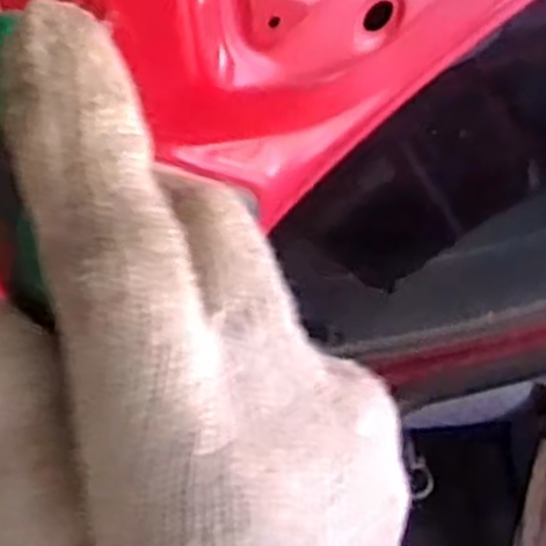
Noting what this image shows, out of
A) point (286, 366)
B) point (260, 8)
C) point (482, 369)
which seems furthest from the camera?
point (482, 369)

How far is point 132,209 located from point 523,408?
39.19 inches

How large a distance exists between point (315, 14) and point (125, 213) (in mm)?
251

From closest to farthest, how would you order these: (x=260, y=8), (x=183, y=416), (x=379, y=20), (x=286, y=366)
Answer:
(x=183, y=416), (x=286, y=366), (x=260, y=8), (x=379, y=20)

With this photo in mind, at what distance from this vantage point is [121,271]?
0.501ft

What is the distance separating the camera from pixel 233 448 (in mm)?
154

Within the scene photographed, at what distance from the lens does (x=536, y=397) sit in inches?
42.50

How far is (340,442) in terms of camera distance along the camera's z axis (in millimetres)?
170

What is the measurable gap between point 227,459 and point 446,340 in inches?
18.50

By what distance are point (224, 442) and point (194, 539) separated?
17mm

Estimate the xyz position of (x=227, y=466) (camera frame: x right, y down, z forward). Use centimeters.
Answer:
(-0.8, 3.2, 15.2)

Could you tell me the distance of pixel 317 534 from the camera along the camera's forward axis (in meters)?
0.167

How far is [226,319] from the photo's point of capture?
17.5 cm

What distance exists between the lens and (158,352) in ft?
0.503

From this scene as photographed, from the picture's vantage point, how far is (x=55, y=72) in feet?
0.522

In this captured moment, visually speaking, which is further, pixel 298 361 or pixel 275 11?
pixel 275 11

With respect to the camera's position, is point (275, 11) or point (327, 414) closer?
point (327, 414)

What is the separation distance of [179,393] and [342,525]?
0.044m

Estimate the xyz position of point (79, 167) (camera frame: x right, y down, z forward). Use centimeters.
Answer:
(-3.3, -1.8, 15.6)

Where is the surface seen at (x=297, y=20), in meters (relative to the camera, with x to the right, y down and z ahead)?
(0.010, -0.101, 0.377)

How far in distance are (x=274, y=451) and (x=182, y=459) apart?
18mm

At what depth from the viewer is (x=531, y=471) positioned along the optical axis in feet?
3.446

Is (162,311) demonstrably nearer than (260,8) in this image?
Yes
